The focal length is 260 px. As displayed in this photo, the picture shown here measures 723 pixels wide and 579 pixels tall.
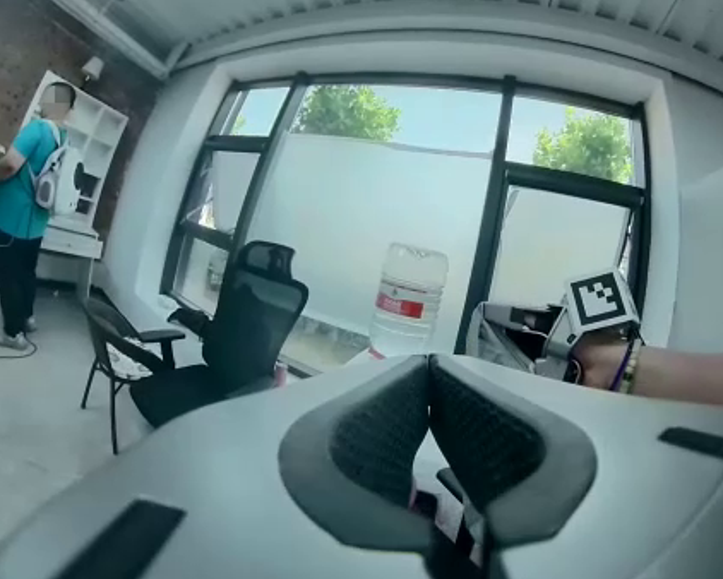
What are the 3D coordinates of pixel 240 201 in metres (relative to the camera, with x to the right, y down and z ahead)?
(-1.104, -0.734, 2.226)

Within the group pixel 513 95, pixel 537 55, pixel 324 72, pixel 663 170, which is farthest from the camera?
pixel 324 72

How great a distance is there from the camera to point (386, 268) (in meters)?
0.98

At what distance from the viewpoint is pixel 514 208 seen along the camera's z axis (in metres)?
1.35

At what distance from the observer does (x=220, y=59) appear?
1968mm

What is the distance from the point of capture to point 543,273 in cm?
133.7

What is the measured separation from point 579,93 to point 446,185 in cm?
122.9

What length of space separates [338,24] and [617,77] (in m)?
2.00

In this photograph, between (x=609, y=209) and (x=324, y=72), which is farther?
(x=324, y=72)

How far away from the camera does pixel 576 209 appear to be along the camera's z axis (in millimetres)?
1193

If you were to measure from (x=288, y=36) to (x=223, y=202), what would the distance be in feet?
5.16

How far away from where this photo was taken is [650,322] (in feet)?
2.86

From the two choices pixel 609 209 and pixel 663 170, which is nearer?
pixel 663 170

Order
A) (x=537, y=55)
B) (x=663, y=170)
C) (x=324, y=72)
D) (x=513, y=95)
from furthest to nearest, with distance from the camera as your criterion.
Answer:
(x=324, y=72), (x=513, y=95), (x=537, y=55), (x=663, y=170)

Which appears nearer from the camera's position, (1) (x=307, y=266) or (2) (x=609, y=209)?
(2) (x=609, y=209)

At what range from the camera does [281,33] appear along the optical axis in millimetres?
1506

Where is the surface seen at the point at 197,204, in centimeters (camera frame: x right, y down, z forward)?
(-172.1, -78.0, 250.0)

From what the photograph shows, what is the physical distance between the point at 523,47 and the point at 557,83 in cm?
39.7

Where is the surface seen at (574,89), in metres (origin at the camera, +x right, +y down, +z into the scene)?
(1.399, -1.321, 1.021)

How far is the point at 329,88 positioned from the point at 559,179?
6.486ft

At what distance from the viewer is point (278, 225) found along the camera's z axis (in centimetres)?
201.0

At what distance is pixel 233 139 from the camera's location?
2236 millimetres

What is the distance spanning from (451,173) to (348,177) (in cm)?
73.9
